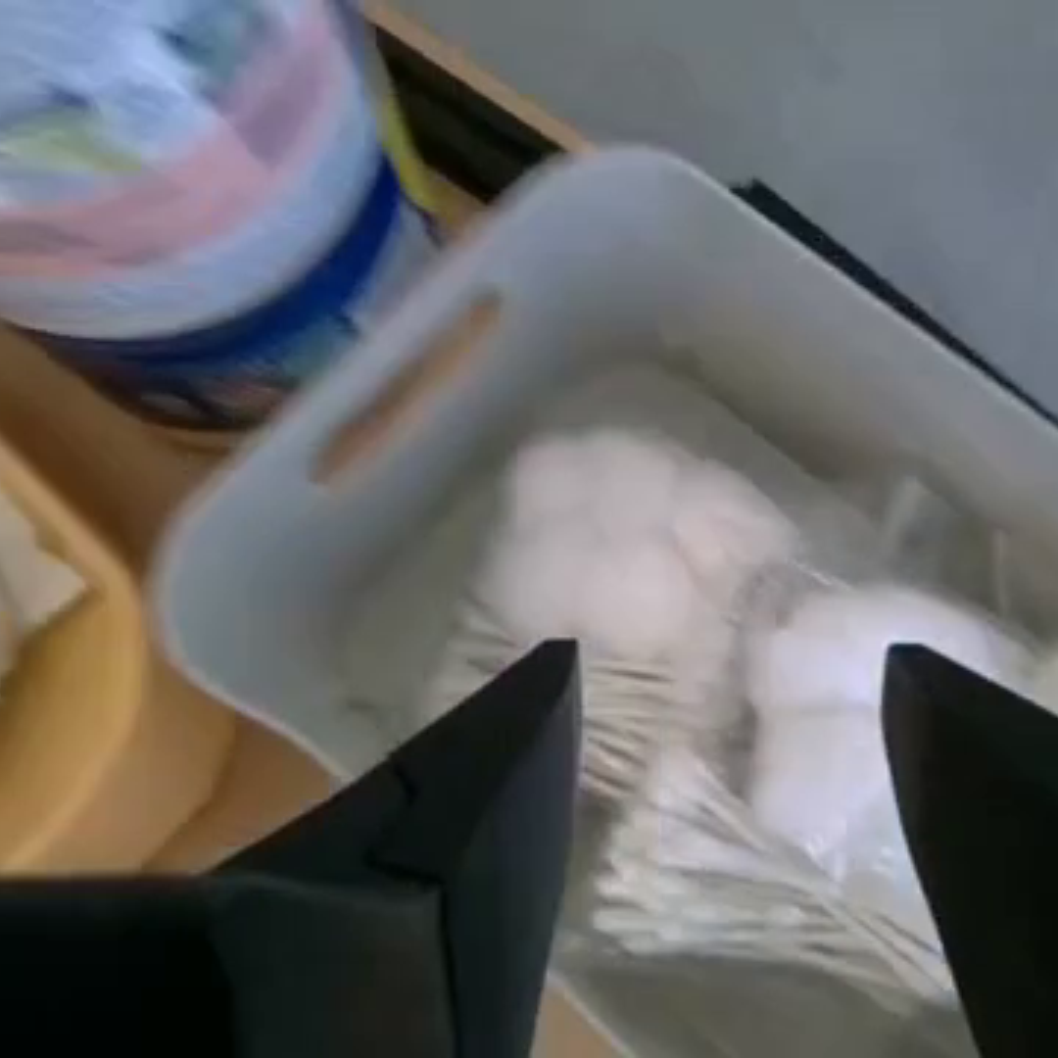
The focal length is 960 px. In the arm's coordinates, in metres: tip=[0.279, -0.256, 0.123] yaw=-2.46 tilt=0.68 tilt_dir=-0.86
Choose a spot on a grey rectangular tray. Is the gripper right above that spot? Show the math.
Grey rectangular tray: pixel (598, 251)
Going straight down, the gripper lands at: (719, 750)
Gap right in the picture ≈ -0.025 m
Gap up in the picture ≈ 0.110 m
Picture right, in the arm's axes = (cos(yaw), sin(yaw)) = (cos(-2.46), sin(-2.46)) = (-0.777, -0.630)
Picture up, in the arm's axes = (-sin(yaw), cos(yaw)) = (0.630, -0.777)
Move = gap right * picture right + gap up * picture up = -0.025 * (-0.777, -0.630) + 0.110 * (0.630, -0.777) = (0.089, -0.070) m
Target = tip + move = (0.279, -0.256) + (0.089, -0.070) = (0.368, -0.326) m
Length of the move = sqrt(0.089^2 + (-0.070)^2) = 0.113 m
Lined up (within 0.02 m)? 0.113 >= 0.02, so no
